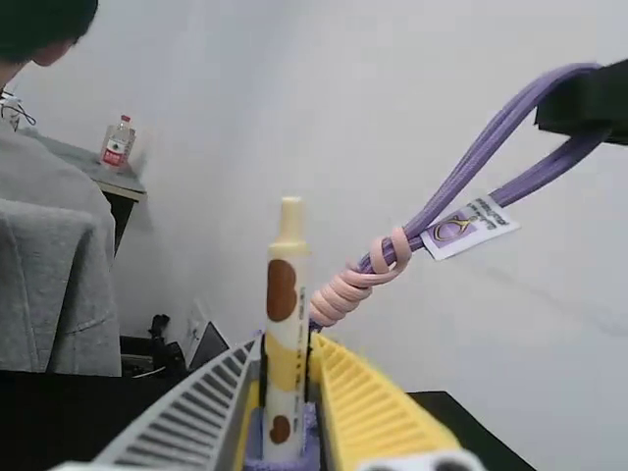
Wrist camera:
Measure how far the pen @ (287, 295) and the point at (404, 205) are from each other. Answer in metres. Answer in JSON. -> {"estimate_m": 0.841}
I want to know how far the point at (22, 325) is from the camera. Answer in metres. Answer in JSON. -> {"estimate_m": 0.418}
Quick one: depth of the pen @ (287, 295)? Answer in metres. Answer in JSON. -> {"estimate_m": 0.117}
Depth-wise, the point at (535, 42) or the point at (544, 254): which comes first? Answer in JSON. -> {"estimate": "point at (544, 254)"}
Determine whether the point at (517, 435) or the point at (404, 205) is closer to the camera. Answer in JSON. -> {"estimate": "point at (517, 435)"}
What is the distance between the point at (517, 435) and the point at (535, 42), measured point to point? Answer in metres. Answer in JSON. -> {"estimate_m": 0.638}
